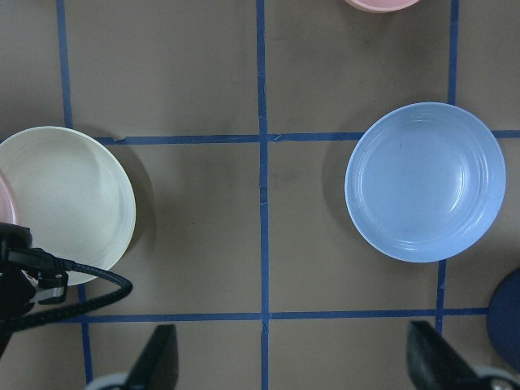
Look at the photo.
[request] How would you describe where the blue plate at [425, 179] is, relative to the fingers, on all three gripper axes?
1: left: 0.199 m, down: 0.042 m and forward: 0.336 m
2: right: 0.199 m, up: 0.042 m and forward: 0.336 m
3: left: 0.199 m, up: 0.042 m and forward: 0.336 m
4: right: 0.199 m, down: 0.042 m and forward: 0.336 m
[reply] 2: right: 0.199 m, up: 0.042 m and forward: 0.336 m
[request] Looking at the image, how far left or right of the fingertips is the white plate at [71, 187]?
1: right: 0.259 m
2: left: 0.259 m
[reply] 2: left: 0.259 m
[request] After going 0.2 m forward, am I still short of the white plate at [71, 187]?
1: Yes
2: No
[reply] 1: Yes
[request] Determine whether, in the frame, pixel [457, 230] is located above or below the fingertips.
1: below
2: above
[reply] 2: above
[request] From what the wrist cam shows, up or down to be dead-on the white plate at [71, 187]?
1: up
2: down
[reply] 1: up
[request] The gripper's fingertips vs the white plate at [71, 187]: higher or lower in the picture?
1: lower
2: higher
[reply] 1: lower
